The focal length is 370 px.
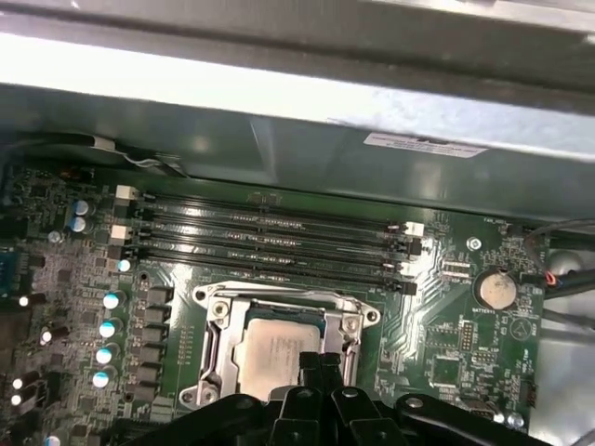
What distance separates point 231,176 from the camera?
0.196 m

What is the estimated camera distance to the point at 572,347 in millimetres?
220

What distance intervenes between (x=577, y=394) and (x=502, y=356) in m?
0.062

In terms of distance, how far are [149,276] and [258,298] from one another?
0.061 metres

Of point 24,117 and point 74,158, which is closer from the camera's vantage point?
point 24,117

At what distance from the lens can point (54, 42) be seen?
5.3 centimetres

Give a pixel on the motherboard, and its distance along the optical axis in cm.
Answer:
[446, 326], 20.3 cm

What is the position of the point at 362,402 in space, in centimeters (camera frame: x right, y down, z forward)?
(2.0, 5.3, 11.0)

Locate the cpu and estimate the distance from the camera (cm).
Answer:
(275, 358), 19.3 cm

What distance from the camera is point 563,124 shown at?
0.180 feet

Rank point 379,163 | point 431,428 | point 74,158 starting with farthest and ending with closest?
point 74,158 > point 379,163 > point 431,428

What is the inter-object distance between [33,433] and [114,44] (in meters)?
0.227

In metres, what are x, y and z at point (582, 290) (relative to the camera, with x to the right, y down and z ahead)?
(0.168, 0.037, 0.214)

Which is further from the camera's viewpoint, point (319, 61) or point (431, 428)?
point (431, 428)

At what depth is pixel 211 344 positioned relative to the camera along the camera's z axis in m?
0.195

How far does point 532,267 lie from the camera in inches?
8.06

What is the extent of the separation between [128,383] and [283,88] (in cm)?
19.9

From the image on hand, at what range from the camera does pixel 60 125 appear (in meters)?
0.139

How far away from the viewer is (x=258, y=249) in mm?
199
